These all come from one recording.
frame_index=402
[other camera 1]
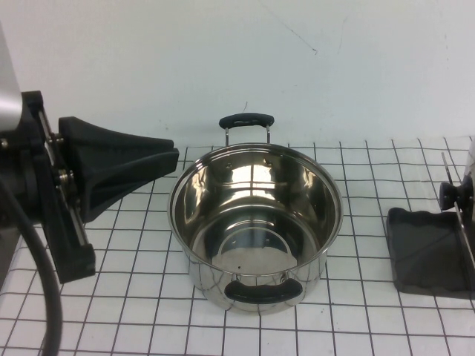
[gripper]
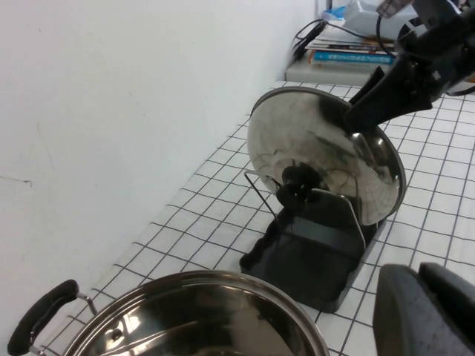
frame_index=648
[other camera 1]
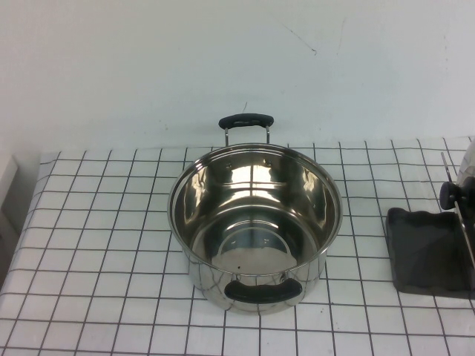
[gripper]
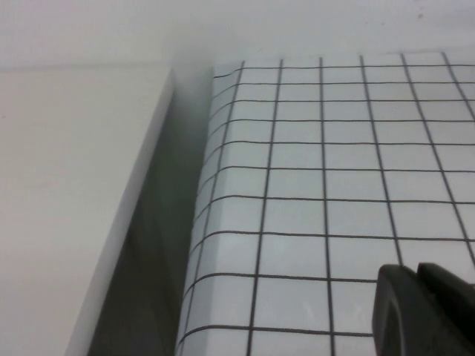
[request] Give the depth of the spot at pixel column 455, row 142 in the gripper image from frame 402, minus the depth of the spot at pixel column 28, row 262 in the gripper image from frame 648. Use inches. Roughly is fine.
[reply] 20 in
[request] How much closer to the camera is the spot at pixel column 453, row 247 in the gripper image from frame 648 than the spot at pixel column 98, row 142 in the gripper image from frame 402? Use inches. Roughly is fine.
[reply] 10 in
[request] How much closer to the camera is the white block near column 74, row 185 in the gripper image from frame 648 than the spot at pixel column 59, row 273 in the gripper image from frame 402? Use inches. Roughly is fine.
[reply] 7 in
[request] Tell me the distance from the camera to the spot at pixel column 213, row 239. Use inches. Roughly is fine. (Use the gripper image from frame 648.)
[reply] 13 in
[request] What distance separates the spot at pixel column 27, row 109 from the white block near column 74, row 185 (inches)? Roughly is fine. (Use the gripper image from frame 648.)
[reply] 7 in
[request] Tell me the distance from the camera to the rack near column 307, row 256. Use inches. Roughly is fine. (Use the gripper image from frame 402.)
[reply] 25 in
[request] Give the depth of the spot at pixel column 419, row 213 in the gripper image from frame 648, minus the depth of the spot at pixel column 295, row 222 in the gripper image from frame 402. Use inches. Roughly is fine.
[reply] -14 in
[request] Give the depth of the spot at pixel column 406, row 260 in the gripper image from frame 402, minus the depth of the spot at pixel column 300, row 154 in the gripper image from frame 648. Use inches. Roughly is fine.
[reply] 8 in
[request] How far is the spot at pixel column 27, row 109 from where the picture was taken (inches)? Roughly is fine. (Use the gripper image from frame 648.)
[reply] 20 in
